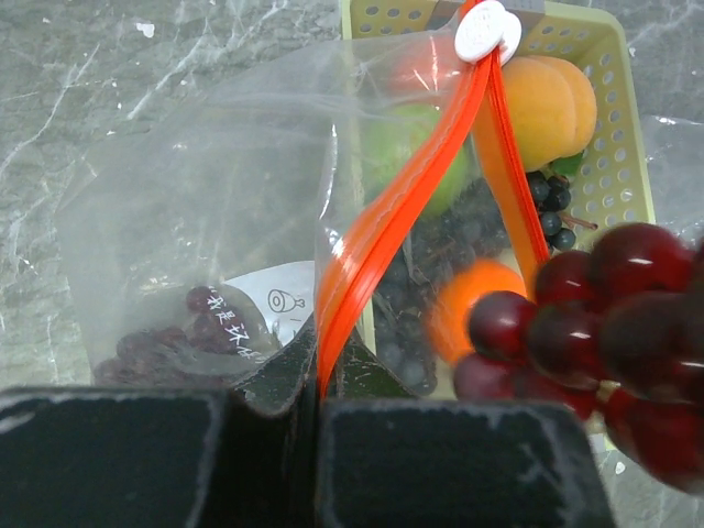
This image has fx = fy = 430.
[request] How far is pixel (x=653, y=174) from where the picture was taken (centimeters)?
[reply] Approximately 40.1 centimeters.
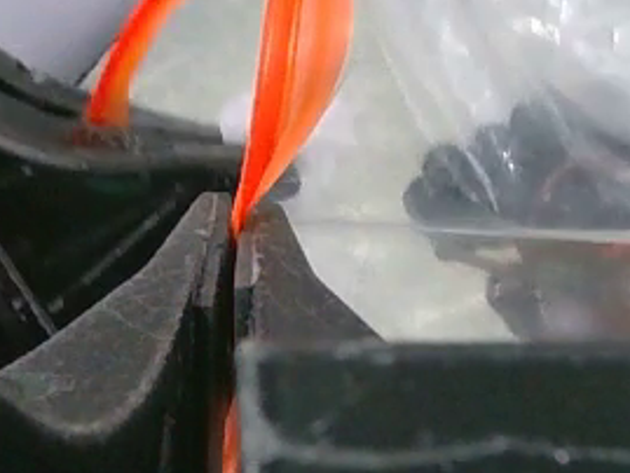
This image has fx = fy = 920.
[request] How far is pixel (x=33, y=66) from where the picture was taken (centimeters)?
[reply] Approximately 66.1 centimeters.
